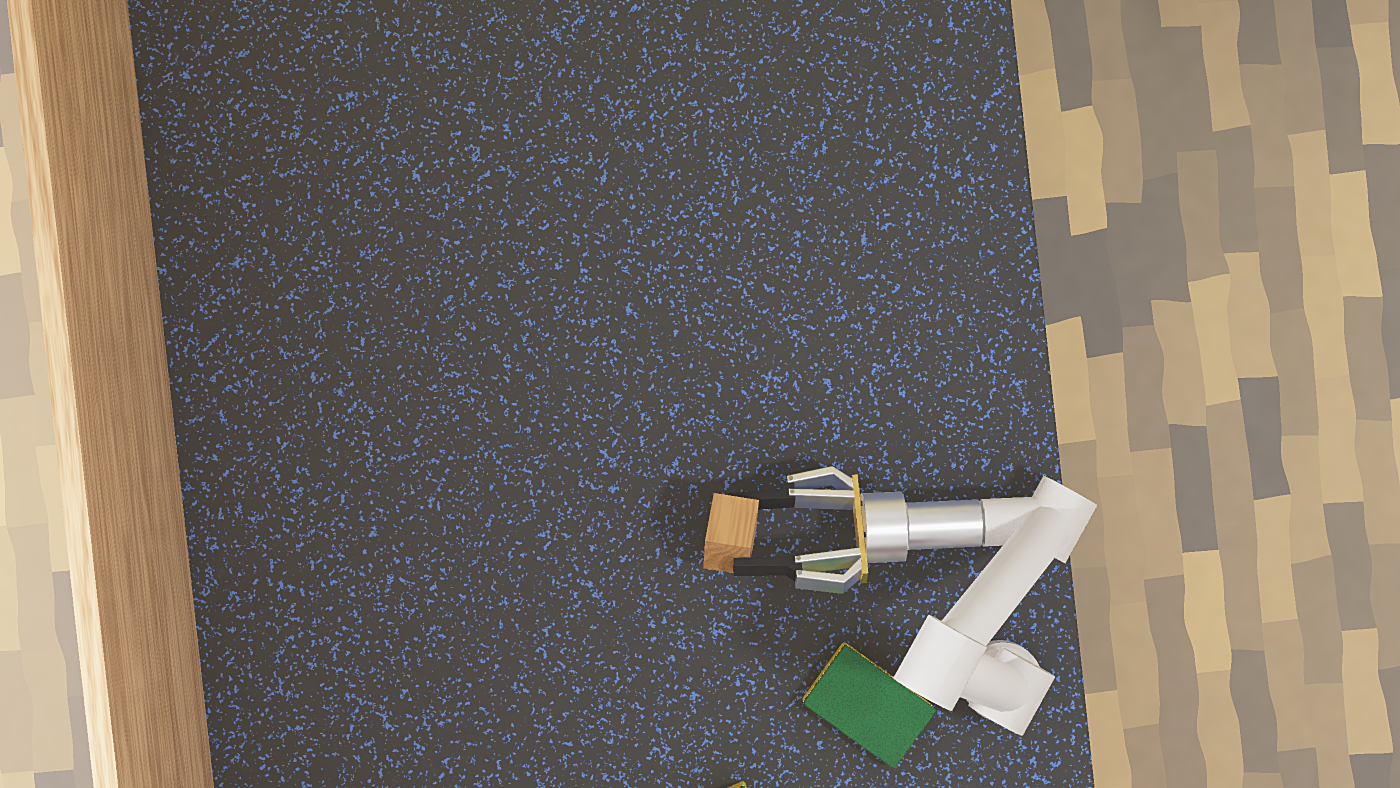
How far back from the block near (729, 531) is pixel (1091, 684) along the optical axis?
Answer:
0.74 metres
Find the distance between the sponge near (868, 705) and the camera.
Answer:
3.05 metres
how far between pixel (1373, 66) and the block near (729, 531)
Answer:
1.18 metres
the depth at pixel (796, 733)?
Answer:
3.08 metres
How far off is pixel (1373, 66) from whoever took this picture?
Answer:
3.69 metres
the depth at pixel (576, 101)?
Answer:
3.07 metres
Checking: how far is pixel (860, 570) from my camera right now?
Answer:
2.97 metres
